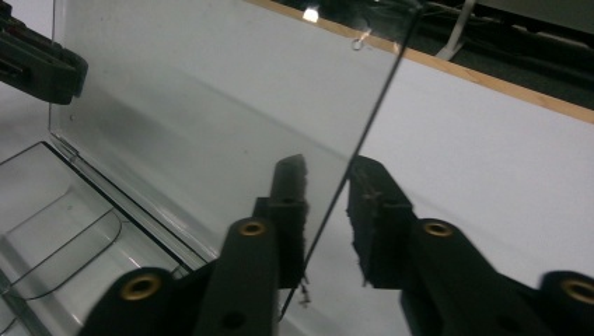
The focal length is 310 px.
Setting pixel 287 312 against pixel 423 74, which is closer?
pixel 287 312

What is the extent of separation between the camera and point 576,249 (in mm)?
197

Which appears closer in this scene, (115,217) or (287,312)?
(287,312)

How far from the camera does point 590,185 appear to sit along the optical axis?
23.0 cm

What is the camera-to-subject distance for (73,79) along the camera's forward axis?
6.70 inches

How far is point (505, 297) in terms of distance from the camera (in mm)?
54

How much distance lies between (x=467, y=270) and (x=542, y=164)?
0.246m

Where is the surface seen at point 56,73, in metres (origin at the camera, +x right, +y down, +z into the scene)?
(-0.129, -0.051, 0.162)

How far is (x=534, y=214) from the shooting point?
21.3 cm

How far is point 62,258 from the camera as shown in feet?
0.602

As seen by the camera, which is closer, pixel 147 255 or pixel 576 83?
pixel 147 255

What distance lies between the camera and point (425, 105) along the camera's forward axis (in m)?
0.286

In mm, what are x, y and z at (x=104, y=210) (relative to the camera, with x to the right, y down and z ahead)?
(-129, 29, 203)

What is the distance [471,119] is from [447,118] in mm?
22

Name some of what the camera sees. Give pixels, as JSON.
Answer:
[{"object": "lid", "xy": [196, 105]}]

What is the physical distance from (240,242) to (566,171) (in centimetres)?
28.3

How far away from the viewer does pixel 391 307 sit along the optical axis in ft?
0.565

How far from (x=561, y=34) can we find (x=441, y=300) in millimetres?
2116
